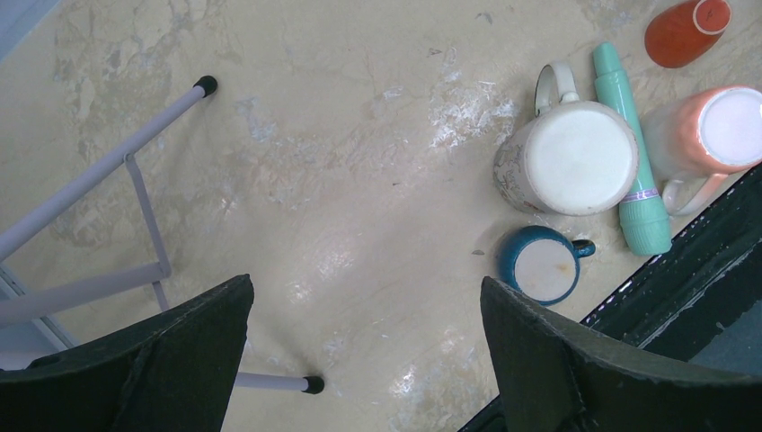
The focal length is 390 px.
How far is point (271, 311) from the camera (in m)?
0.46
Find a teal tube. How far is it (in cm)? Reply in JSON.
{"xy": [644, 218], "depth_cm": 40.2}
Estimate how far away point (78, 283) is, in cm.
32.7
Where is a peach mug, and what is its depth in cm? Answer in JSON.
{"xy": [710, 130], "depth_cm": 35.0}
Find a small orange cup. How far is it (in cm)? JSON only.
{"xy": [686, 31], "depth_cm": 38.8}
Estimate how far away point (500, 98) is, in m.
0.44
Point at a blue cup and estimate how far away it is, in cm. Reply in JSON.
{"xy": [539, 265], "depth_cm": 38.5}
